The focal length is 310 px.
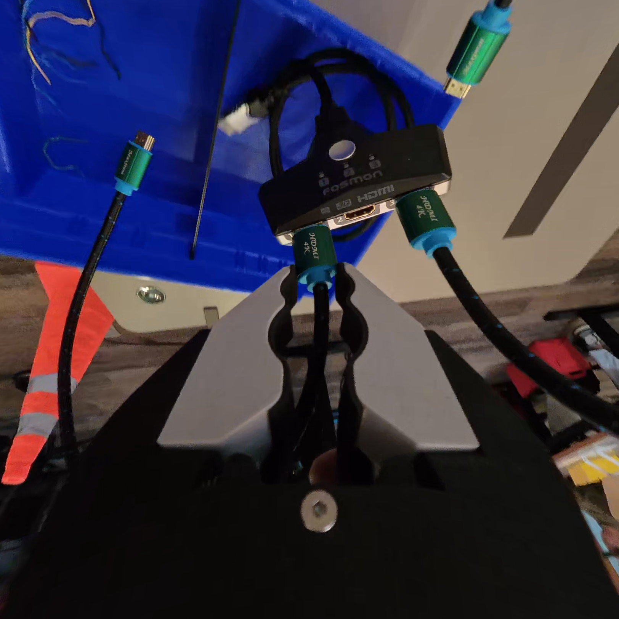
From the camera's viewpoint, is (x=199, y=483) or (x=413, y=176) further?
(x=413, y=176)

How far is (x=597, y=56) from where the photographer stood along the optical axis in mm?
274

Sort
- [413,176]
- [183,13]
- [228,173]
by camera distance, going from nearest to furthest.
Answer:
[413,176] → [183,13] → [228,173]

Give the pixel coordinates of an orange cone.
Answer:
(50, 369)

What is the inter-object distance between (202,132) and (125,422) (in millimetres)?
286

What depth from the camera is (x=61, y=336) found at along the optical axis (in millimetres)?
1057

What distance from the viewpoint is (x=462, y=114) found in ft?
0.976

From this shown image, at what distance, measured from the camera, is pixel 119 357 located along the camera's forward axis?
1.635 metres

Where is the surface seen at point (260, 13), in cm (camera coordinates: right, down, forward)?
(-3.6, -22.0, 22.1)

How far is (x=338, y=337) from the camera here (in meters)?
1.810

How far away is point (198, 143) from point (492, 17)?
242 mm

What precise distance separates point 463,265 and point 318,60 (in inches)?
13.96

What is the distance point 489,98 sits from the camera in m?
0.289

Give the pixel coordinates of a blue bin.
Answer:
(130, 72)

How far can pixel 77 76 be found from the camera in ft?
0.773

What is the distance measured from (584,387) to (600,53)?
8.505ft

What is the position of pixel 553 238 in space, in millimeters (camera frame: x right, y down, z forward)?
(369, -108, 450)

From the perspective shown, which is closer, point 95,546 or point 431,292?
point 95,546

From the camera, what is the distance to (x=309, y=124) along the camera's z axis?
283 millimetres

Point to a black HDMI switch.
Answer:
(355, 171)

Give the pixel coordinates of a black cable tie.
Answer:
(217, 120)
